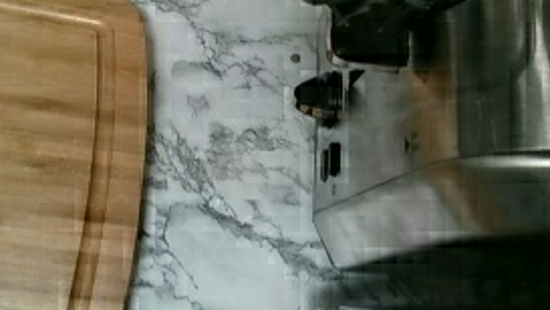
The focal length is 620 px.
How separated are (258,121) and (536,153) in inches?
7.47

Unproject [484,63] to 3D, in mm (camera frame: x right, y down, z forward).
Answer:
(64, -28, 192)

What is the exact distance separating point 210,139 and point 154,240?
63 millimetres

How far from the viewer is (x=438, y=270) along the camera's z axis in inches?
13.92

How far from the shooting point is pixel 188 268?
32.8 centimetres

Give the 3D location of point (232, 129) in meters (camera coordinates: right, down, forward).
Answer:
(-0.024, -0.014, 0.349)

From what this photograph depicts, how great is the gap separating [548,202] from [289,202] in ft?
0.573

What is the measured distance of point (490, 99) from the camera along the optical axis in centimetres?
19.0

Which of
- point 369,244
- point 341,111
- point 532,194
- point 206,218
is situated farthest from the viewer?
point 206,218

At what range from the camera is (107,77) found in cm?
32.5

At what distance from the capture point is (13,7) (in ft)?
1.055

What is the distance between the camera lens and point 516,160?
0.611 feet

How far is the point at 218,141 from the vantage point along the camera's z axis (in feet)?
1.136

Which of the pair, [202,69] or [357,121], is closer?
[357,121]

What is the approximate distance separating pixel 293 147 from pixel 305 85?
6.2cm

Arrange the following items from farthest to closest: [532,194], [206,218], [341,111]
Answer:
[206,218]
[341,111]
[532,194]

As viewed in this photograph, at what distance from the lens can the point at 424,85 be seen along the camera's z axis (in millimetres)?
208

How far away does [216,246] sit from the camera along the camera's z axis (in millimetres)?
333

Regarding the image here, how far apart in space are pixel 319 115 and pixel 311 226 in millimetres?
73

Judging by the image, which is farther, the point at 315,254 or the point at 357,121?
the point at 315,254

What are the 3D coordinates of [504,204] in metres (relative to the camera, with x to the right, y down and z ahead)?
(0.069, 0.015, 0.192)

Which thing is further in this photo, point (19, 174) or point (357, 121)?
point (19, 174)

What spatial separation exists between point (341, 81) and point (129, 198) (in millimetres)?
121
